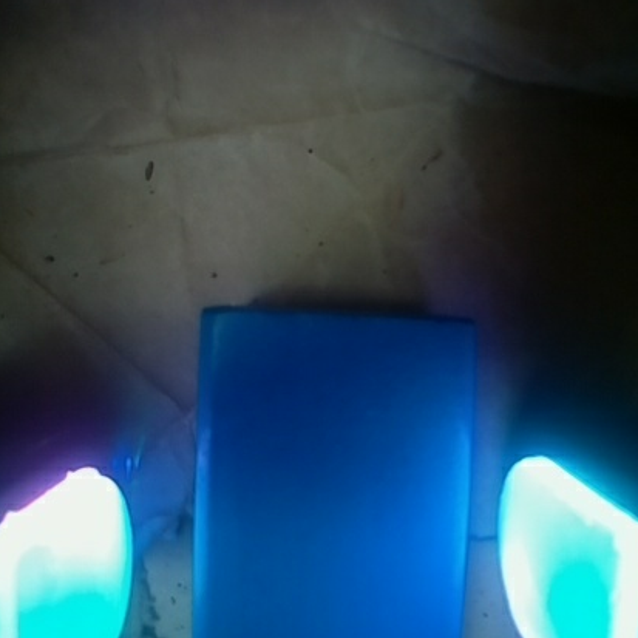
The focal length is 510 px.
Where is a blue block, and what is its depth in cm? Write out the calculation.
Position in the image: (335, 420)
Endpoints: (199, 479), (469, 489)
Apparent size = sqrt((469 - 199)^2 + (489 - 479)^2) = 270 px
Physical size: about 2.8 cm
Depth = focal length * physical size / apparent size = 510 * 2.8 / 270 = 5.3 cm
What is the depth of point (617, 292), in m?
0.066
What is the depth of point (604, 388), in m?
0.065
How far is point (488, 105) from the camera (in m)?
0.070
